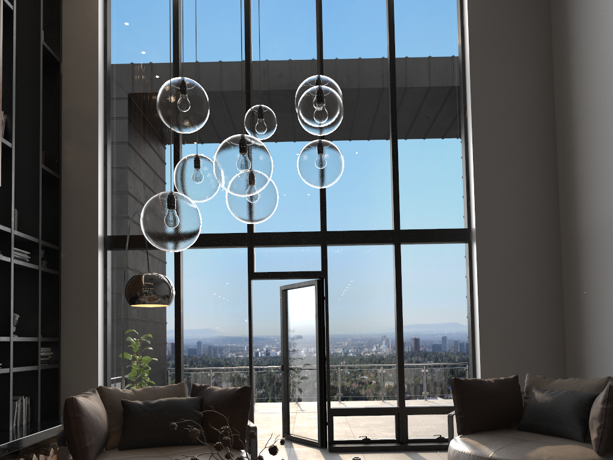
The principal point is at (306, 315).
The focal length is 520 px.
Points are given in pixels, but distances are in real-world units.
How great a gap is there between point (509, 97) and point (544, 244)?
5.66 feet

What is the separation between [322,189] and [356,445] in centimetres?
297

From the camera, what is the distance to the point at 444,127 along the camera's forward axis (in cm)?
627

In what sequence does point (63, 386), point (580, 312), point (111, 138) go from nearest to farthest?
point (580, 312)
point (63, 386)
point (111, 138)

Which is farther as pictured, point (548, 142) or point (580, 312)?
point (548, 142)

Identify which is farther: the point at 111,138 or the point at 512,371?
the point at 111,138

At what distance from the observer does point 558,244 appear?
5918 millimetres

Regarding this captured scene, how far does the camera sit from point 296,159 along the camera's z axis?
20.5 ft

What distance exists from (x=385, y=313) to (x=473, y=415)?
6.16 feet

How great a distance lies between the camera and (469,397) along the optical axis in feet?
15.2

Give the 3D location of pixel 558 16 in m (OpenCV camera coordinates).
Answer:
(2.82, -3.35, 5.88)

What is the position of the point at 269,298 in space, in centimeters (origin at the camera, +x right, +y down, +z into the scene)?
(-167, -76, 2371)

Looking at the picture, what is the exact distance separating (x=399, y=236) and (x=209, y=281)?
2.29 m

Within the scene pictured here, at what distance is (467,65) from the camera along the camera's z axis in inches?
241

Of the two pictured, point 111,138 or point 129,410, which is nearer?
point 129,410

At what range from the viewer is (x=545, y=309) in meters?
5.88

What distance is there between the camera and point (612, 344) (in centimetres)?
495

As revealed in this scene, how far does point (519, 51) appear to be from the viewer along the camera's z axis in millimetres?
6034

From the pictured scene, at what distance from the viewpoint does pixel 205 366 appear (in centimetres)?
614

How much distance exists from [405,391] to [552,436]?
78.5 inches

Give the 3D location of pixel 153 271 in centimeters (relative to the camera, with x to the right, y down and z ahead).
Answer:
(-181, -52, 620)

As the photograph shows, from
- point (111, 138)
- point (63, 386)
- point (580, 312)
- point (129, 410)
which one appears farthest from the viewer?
point (111, 138)

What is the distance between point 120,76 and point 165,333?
315 cm
